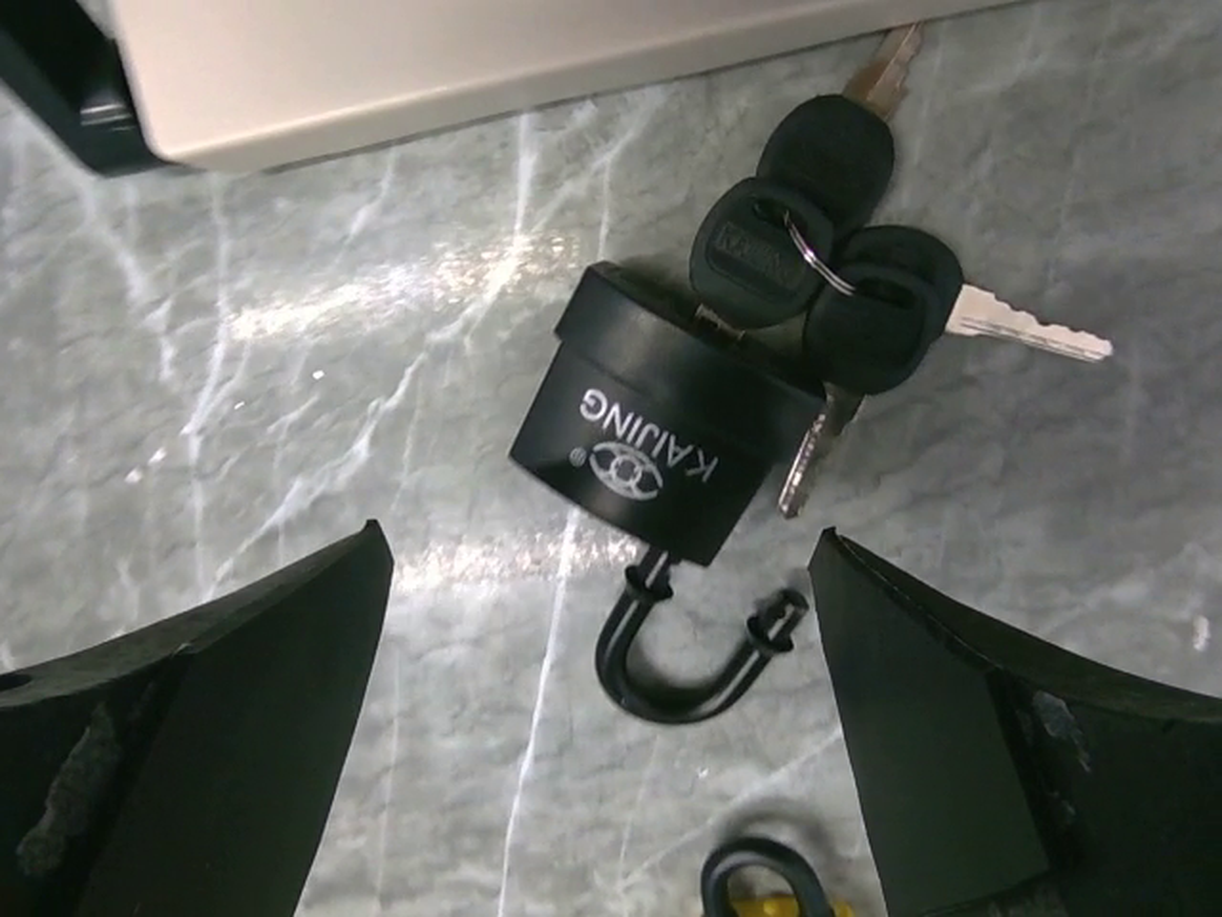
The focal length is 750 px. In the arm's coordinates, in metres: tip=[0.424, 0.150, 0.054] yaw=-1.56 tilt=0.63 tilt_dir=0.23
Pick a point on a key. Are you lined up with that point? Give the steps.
Key: pixel (749, 272)
Spot straight below the gripper: (612, 521)
Offset right in the image ~ 0.028 m
Offset up in the image ~ 0.053 m
Image right, in the arm's axes = (cos(yaw), sin(yaw)) = (cos(-1.56), sin(-1.56)) = (0.011, -1.000)
Image up, in the arm's axes = (-sin(yaw), cos(yaw)) = (1.000, 0.011)
Move = offset right * image right + offset up * image up = 0.028 * (0.011, -1.000) + 0.053 * (1.000, 0.011) = (0.053, -0.027) m
New position = tip + move = (0.424, 0.150) + (0.053, -0.027) = (0.477, 0.123) m
Length of the move = sqrt(0.053**2 + (-0.027)**2) = 0.059 m
Lined up (within 0.02 m)? 0.059 >= 0.02, so no
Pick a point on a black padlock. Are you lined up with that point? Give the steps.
Black padlock: pixel (659, 425)
Spot straight below the gripper: (612, 521)
Offset right in the image ~ 0.010 m
Offset up in the image ~ 0.023 m
Image right, in the arm's axes = (cos(yaw), sin(yaw)) = (cos(-1.56), sin(-1.56)) = (0.011, -1.000)
Image up, in the arm's axes = (-sin(yaw), cos(yaw)) = (1.000, 0.011)
Move = offset right * image right + offset up * image up = 0.010 * (0.011, -1.000) + 0.023 * (1.000, 0.011) = (0.023, -0.010) m
New position = tip + move = (0.424, 0.150) + (0.023, -0.010) = (0.447, 0.140) m
Length of the move = sqrt(0.023**2 + (-0.010)**2) = 0.025 m
Lined up (within 0.02 m)? 0.025 >= 0.02, so no
